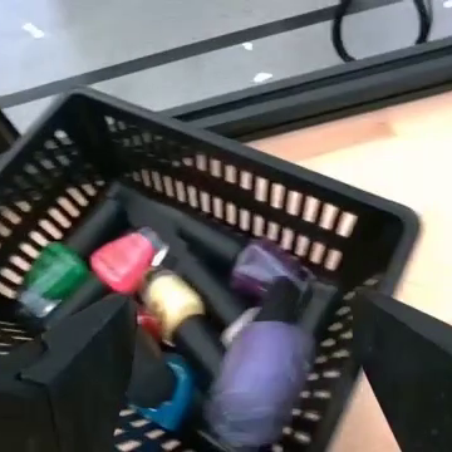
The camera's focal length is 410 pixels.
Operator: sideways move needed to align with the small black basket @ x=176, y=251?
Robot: left 0.023 m
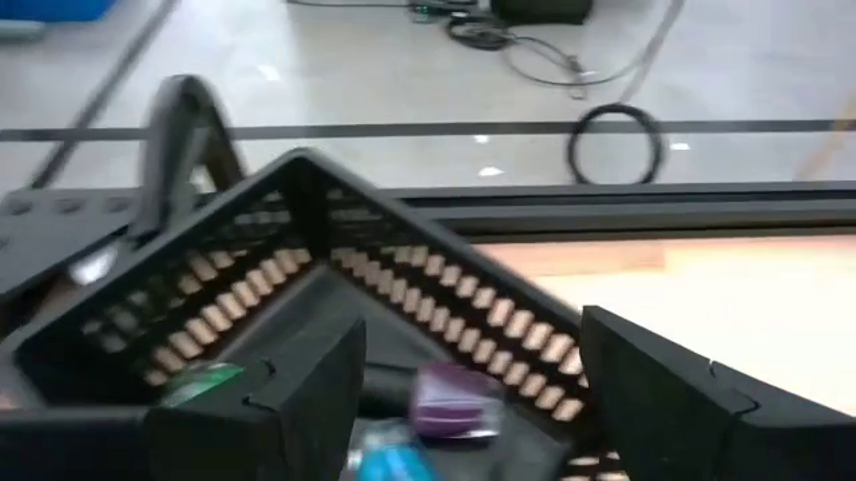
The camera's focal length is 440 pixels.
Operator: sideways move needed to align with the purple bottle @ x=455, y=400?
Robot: left 0.002 m
